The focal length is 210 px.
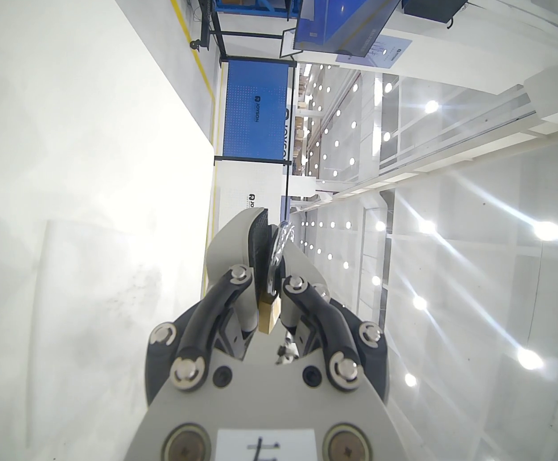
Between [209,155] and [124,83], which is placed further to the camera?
[209,155]

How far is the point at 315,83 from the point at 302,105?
68.5cm

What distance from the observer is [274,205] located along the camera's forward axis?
11.264 feet

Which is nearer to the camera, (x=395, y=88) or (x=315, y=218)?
(x=395, y=88)

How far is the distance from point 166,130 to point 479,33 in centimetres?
405.9

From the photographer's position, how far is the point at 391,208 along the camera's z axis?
584.9cm

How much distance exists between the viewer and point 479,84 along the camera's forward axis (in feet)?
9.60

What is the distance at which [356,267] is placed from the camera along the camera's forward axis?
6647 millimetres

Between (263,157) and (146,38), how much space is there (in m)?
2.18

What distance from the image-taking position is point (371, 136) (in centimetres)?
563.7

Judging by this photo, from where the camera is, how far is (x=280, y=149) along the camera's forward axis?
3.38 metres

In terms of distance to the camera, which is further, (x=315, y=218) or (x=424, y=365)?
(x=315, y=218)

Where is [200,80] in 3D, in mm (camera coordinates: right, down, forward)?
(-941, -1811, 2461)

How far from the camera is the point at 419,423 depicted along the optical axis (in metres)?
4.78

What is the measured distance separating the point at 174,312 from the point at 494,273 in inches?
217.11

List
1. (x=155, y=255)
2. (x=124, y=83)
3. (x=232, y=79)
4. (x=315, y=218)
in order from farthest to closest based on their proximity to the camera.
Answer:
(x=315, y=218), (x=232, y=79), (x=155, y=255), (x=124, y=83)

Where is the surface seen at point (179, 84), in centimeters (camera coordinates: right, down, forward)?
(-93.2, -137.0, 190.0)

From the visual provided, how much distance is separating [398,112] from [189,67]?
511.1 centimetres

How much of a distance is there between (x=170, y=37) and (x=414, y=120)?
5181mm

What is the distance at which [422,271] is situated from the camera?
4.98 m

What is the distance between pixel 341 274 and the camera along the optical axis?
7.12m

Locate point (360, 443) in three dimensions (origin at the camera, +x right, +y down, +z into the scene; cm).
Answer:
(2.0, 5.1, 4.9)

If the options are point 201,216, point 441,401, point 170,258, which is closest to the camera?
point 170,258
